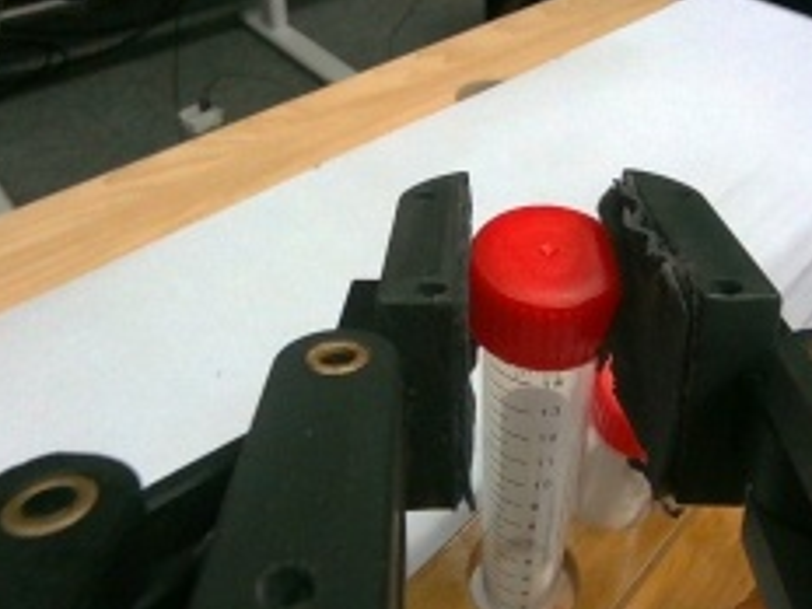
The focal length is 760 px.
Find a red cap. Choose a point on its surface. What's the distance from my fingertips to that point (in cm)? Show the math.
Where the fingertips would meet: at (537, 265), depth ≈ 11.4 cm
Red cap: at (547, 288), depth ≈ 9.0 cm
Ahead = object depth - fingertip depth = 9.0 - 11.4 = -2.4 cm
Right of the fingertips ≈ -0.1 cm
Down from the fingertips ≈ 0.1 cm
Straight-line distance = sqrt(ahead^2 + right^2 + down^2) = sqrt((-2.4)^2 + (-0.1)^2 + 0.1^2) = 2.4 cm
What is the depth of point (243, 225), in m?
0.371
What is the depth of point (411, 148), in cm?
42.9
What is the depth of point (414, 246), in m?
0.087
